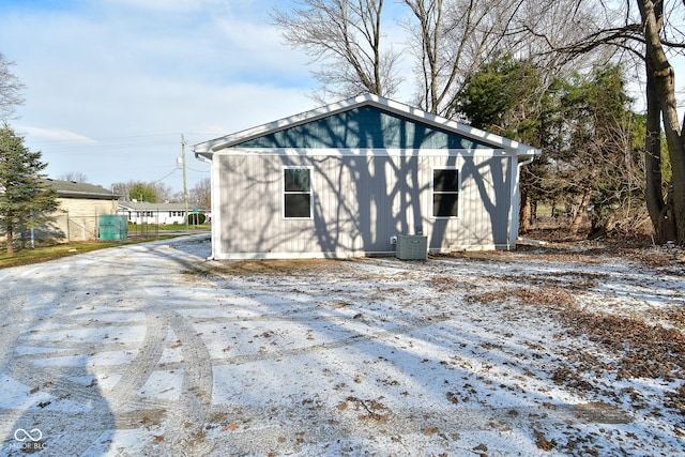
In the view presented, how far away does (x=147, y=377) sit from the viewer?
2.99 m

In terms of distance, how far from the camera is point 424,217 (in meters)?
9.70

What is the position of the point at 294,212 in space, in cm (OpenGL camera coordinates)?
(-123, 42, -938)

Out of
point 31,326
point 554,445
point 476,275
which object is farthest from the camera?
point 476,275

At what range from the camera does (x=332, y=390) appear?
2721mm

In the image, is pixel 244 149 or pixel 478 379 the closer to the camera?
pixel 478 379

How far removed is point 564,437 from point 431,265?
19.7ft

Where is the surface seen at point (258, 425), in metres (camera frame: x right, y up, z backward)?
(-0.53, -1.25, -2.30)

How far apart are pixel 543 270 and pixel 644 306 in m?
2.60

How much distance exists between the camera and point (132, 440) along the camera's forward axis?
7.14 feet

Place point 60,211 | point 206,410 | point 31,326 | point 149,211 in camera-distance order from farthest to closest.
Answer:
1. point 149,211
2. point 60,211
3. point 31,326
4. point 206,410

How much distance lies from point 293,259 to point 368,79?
15.2 m

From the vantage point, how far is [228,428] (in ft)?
7.47

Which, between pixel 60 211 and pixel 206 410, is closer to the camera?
pixel 206 410

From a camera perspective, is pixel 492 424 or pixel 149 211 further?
pixel 149 211

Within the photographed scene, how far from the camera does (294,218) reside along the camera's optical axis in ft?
30.8

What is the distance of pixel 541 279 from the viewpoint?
6234mm

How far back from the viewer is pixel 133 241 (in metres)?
18.0

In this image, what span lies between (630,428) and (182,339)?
3.83 m

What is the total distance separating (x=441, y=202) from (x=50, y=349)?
8.48 metres

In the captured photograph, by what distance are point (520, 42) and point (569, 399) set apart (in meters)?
9.76

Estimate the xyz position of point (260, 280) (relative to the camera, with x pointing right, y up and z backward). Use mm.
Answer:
(-1554, -995, -6867)

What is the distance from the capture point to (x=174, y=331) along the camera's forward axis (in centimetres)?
412
